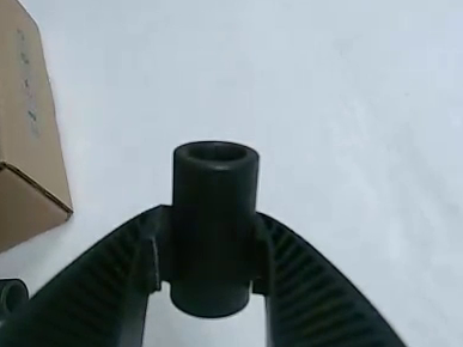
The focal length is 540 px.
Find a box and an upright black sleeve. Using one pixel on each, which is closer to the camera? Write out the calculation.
Box: at (16, 123), depth: about 25.5 cm
Upright black sleeve: at (214, 207), depth: about 12.3 cm
Compare the depths: 12.3 < 25.5
Closer: upright black sleeve
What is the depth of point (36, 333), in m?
0.089
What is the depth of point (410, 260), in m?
0.209
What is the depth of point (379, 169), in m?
0.233
